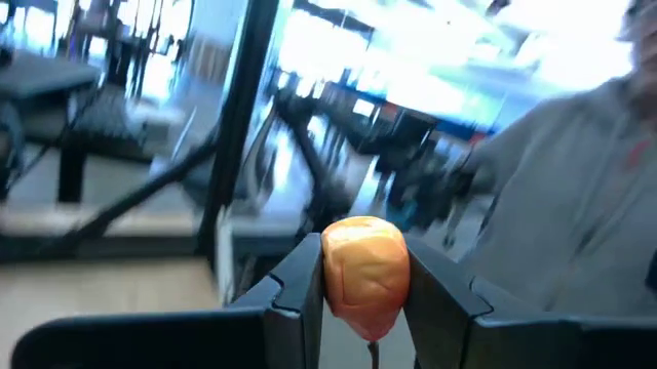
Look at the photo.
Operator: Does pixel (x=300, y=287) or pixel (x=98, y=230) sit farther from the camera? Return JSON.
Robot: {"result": "pixel (x=98, y=230)"}
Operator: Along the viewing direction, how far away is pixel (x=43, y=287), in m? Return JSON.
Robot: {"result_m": 0.452}
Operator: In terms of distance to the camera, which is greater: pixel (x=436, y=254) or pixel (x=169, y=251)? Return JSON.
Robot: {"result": "pixel (x=169, y=251)"}
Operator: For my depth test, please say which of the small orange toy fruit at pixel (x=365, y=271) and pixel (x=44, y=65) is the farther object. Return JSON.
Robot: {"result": "pixel (x=44, y=65)"}
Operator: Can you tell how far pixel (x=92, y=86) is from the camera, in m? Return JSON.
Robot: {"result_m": 1.081}
